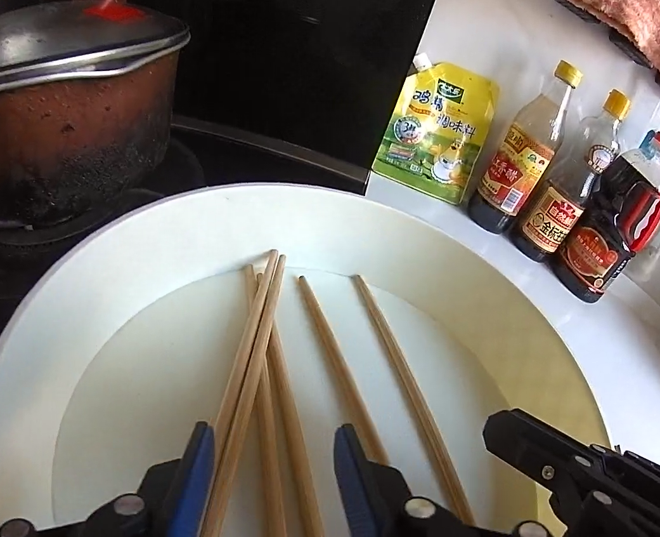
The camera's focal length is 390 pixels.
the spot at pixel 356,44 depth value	365 mm
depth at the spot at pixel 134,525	58 mm
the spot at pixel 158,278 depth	194 mm
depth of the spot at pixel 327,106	414 mm
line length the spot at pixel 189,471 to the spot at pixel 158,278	133 mm
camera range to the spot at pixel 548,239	447 mm
